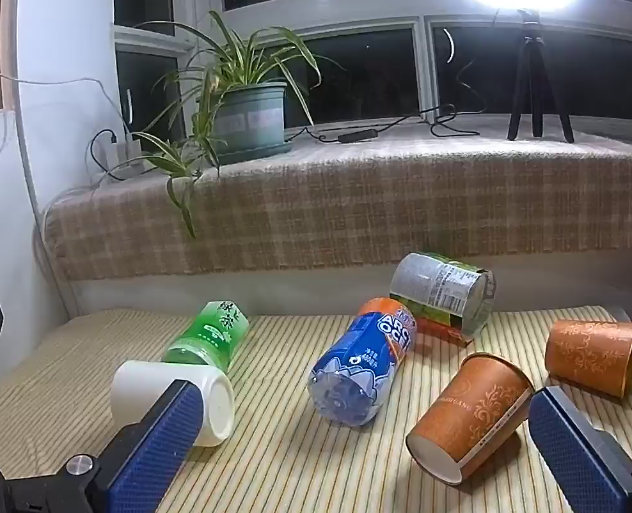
(1) What's the length of the vector from the white cup at (140, 392) to the labelled can at (443, 290), in m?
Solution: approx. 0.307 m
(2) Looking at this photo, what's the depth of the surface at (345, 310), in m?
Solution: approx. 0.522 m
(3) Need depth of the blue bottle at (363, 367) from the camera. Report lengths in m.
Solution: approx. 0.308 m
(4) Need the farther of the labelled can at (443, 290) and the white cup at (140, 392) from the camera.
Solution: the labelled can
(5) What is the depth value of the surface at (459, 411), in m?
Solution: approx. 0.241 m
